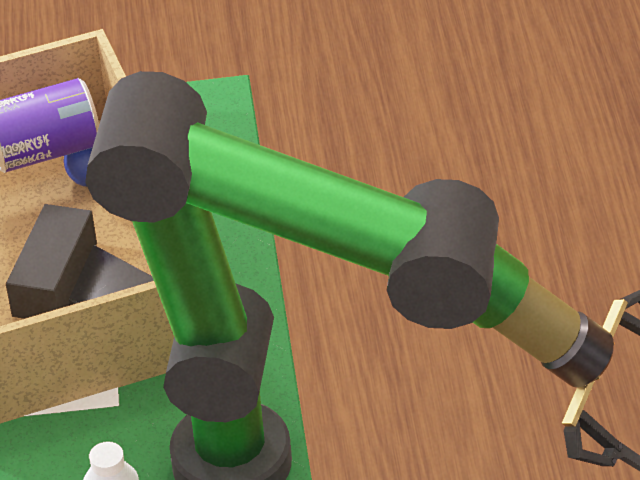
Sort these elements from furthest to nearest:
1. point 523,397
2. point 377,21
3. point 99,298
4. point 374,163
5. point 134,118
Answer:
1. point 377,21
2. point 374,163
3. point 523,397
4. point 99,298
5. point 134,118

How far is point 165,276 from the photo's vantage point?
6.907 feet

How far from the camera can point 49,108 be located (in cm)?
251.2

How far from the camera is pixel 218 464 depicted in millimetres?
2271

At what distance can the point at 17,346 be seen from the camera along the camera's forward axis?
2.31 meters

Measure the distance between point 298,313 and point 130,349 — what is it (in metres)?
1.37

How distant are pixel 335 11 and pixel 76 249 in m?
1.85

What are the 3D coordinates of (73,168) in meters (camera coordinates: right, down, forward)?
(-0.262, -0.076, 2.577)

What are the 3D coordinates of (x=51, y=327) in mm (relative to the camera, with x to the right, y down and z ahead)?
(-256, 83, 2313)

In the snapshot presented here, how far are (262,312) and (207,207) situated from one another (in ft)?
0.67

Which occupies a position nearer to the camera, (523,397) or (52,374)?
(52,374)

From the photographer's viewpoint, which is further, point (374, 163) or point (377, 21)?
point (377, 21)

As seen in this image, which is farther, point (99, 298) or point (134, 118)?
point (99, 298)

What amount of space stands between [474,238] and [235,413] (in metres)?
0.31

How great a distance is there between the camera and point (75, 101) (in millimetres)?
2518

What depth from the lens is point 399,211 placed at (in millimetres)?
2038

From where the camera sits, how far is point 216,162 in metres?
2.02

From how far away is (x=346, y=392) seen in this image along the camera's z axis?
3.61 meters

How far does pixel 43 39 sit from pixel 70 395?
1944mm

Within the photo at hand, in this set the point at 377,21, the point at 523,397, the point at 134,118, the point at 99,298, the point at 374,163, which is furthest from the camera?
the point at 377,21

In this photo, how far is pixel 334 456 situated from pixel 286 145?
27.03 inches

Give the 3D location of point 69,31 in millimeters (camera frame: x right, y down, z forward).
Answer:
(-440, -366, 4258)

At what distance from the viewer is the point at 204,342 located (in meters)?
2.15
